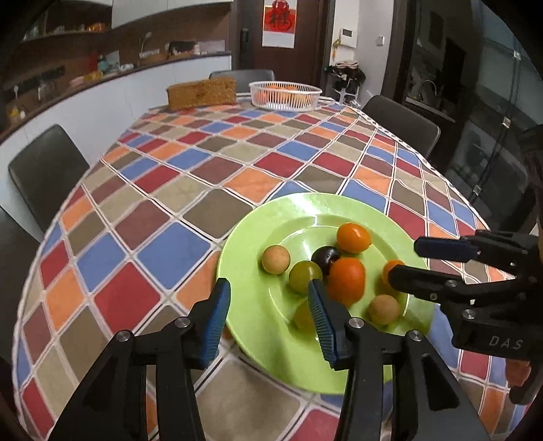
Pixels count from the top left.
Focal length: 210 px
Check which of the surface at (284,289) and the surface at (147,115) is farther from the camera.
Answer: surface at (147,115)
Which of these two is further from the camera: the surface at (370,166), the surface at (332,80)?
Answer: surface at (332,80)
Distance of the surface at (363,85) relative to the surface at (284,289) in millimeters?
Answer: 2179
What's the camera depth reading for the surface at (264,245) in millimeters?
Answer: 206
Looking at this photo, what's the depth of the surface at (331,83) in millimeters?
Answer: 1678
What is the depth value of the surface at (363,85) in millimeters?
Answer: 1521
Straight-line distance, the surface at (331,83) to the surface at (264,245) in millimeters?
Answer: 2202
